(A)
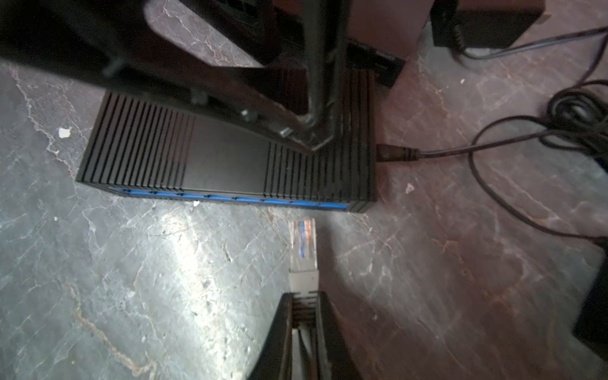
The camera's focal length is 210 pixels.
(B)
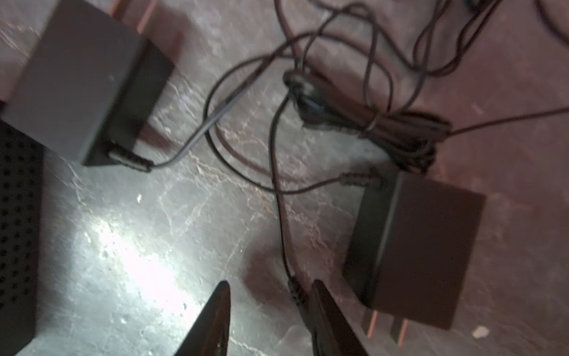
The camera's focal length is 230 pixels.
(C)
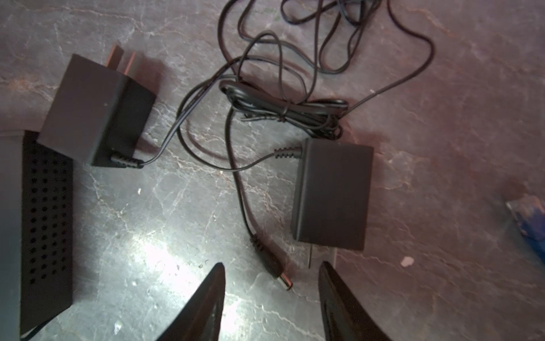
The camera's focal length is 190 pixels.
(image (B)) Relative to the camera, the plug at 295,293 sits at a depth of 11.3 cm.
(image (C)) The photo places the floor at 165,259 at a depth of 12.1 cm.
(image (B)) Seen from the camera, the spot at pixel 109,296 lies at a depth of 10.6 cm.
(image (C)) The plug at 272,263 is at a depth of 11.3 cm.
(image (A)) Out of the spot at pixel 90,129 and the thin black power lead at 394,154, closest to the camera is the thin black power lead at 394,154.
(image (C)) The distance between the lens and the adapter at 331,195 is 9.5 cm.
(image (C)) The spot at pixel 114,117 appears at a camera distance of 10.2 cm.
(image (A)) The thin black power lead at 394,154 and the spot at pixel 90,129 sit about 19.1 cm from each other.
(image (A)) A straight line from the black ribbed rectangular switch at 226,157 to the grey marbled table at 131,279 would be 8.2 cm long.
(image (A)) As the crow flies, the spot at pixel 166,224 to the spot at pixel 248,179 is 6.1 cm.
